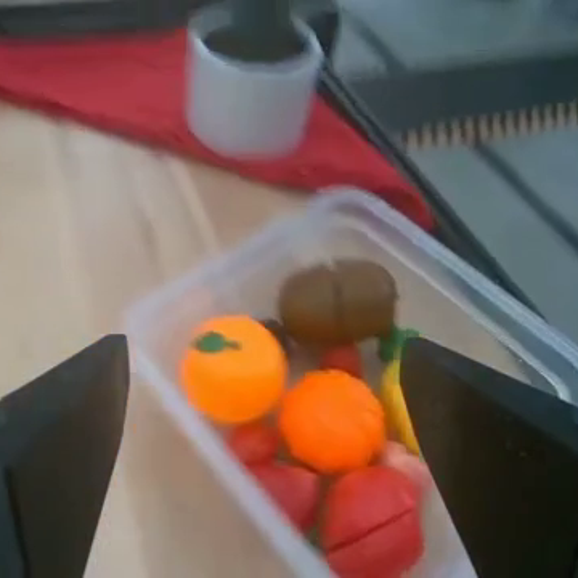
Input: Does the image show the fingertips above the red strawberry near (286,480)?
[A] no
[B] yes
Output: B
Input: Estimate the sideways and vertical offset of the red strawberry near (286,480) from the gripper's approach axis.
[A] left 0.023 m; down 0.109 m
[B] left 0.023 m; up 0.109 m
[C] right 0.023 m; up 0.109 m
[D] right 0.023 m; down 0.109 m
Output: D
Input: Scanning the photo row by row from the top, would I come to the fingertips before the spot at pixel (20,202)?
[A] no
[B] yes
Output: A
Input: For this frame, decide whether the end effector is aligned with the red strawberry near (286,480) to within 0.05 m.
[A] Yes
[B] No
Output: B
